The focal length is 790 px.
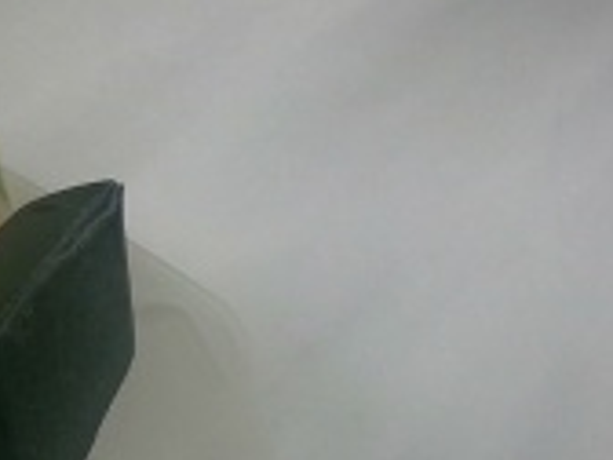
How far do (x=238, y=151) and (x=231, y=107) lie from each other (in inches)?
1.13

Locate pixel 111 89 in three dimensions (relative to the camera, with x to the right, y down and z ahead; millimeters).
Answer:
(-81, -59, 339)

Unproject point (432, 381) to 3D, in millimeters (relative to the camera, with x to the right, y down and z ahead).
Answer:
(33, 40, 205)

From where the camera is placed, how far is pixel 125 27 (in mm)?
376

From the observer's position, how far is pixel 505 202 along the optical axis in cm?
24.4

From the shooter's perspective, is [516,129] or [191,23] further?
[191,23]

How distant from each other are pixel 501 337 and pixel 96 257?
136 mm

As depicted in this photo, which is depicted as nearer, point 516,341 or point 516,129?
point 516,341

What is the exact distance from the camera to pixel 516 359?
204mm

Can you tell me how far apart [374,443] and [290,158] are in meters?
0.118

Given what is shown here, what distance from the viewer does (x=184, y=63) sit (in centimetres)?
34.2

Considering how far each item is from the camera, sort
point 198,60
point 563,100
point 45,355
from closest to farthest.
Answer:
point 45,355 < point 563,100 < point 198,60

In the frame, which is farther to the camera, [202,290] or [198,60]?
[198,60]

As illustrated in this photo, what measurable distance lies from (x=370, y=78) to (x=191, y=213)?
9.0 centimetres

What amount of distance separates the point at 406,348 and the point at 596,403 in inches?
2.01

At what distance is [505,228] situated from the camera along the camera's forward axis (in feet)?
0.778

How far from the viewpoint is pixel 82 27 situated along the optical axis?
0.385 metres

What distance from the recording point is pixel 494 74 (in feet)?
0.958

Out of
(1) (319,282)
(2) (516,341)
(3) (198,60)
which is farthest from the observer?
(3) (198,60)

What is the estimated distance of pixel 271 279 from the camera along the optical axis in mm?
242

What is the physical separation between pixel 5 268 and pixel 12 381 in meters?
0.015

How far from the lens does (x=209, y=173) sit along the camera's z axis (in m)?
0.285

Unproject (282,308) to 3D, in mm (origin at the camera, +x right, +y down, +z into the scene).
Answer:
(-7, 23, 233)
